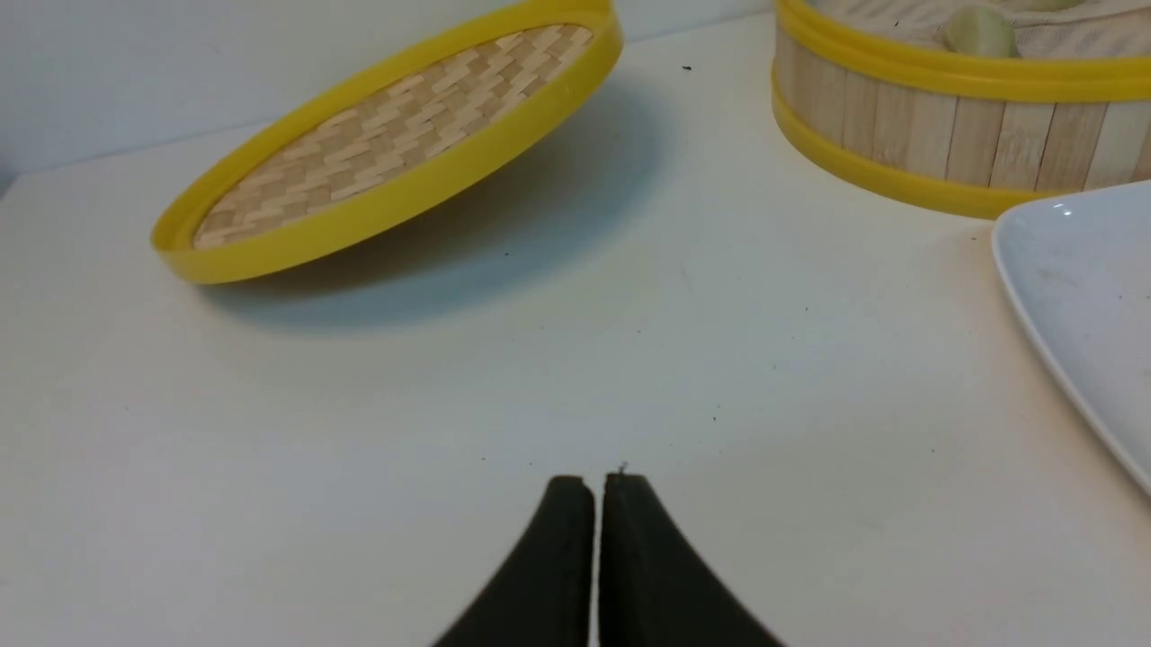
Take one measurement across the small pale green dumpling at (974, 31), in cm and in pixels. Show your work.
Actual size ~ 3.3 cm
Edges: (942, 31), (1013, 31)
Size in the image = 1013 - 942 = 71 px
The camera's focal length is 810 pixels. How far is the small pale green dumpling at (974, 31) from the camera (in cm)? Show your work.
Distance = focal length * actual size / size in the image = 810 * 3.3 / 71 = 37.6 cm
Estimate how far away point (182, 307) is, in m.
0.40
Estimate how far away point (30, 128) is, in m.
0.52
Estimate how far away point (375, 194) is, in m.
0.31
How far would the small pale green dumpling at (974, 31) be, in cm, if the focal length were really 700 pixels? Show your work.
Distance = focal length * actual size / size in the image = 700 * 3.3 / 71 = 32.5 cm
